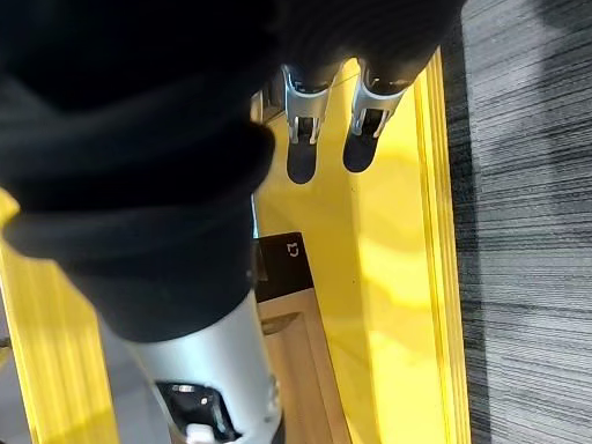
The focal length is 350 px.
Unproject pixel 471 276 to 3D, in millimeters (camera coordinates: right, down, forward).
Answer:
(304, 95, 623)

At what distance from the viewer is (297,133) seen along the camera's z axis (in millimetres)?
153

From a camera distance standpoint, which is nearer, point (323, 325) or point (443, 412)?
point (443, 412)

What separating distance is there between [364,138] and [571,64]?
0.510 meters

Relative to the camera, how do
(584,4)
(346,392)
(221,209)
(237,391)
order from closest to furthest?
(221,209), (237,391), (584,4), (346,392)

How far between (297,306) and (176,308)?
0.602 metres

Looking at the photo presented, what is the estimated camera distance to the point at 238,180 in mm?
66

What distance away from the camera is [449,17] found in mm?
75

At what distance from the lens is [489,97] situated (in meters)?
0.576

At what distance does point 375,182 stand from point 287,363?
0.362 meters

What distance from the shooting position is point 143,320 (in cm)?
7.5

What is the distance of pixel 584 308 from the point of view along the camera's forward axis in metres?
0.507

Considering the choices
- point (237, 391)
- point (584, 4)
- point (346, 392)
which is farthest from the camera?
point (346, 392)

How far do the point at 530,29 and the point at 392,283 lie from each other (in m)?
0.415

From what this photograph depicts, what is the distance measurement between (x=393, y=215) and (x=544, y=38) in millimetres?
323

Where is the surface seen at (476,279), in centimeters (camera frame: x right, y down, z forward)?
(31.0, 9.8, 61.6)

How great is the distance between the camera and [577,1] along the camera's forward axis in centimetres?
48.1

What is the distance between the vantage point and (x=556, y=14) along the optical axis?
49.9 centimetres

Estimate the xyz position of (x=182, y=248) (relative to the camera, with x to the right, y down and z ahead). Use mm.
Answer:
(-22, 5, 68)

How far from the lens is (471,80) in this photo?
1.948 feet

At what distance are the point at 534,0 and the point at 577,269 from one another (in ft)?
1.264

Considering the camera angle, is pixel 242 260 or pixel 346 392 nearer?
pixel 242 260
